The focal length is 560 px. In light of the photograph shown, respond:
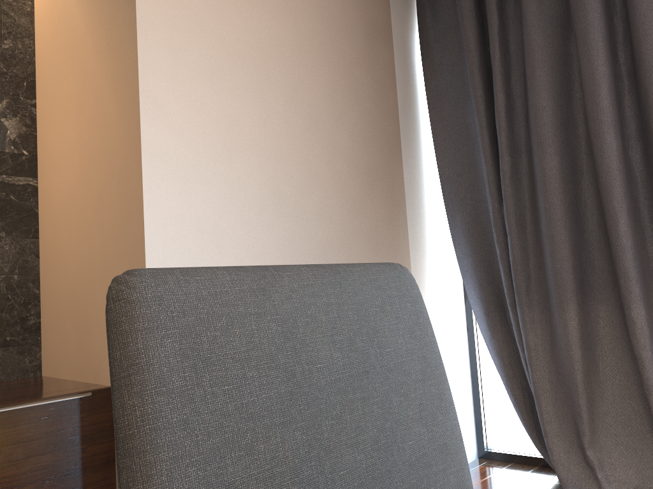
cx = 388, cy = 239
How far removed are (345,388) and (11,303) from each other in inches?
87.1

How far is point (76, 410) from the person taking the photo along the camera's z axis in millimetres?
1706

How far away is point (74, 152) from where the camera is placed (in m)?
2.05

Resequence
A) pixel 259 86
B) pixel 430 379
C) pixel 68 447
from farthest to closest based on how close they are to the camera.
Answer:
pixel 259 86 > pixel 68 447 > pixel 430 379

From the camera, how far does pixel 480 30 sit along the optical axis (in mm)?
2804

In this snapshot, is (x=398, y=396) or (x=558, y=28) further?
(x=558, y=28)

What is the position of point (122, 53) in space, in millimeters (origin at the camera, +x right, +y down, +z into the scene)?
(-840, -587, 1777)

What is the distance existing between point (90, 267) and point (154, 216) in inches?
17.4

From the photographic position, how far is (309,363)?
0.52 meters

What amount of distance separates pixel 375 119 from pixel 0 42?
1.58 metres

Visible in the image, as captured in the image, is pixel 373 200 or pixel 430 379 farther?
pixel 373 200

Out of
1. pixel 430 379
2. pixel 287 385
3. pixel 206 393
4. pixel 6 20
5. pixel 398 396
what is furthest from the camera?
pixel 6 20

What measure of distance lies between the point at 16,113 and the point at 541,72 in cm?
224

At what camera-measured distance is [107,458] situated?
1.75 metres

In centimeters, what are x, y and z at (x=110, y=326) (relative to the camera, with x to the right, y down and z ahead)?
(-21, 7, 43)

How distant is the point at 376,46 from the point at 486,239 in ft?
3.57

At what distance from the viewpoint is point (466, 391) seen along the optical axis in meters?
2.97

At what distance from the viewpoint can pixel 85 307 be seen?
1959 mm

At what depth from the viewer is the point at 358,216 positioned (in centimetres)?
243

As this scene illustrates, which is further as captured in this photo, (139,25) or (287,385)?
(139,25)

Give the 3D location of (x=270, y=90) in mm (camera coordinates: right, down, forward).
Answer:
(-444, -561, 2112)

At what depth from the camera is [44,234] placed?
2.26m

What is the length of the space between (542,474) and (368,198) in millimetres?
1546
